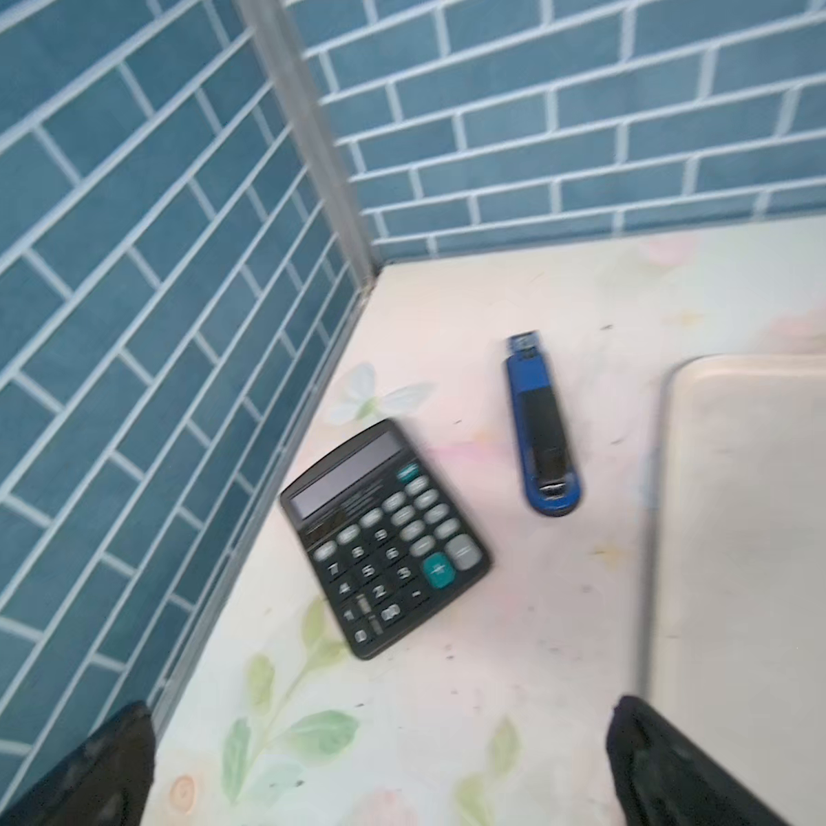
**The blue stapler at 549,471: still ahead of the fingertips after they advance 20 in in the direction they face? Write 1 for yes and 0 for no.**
0

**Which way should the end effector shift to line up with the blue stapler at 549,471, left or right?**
right

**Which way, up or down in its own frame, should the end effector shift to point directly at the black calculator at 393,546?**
down

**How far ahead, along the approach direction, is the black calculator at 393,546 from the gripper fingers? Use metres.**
0.22

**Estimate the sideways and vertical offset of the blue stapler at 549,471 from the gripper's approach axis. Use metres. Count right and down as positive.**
[0.12, 0.07]

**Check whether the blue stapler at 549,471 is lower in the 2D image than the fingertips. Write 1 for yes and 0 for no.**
0

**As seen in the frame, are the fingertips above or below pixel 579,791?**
above

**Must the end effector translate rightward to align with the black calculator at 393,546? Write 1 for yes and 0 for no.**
1

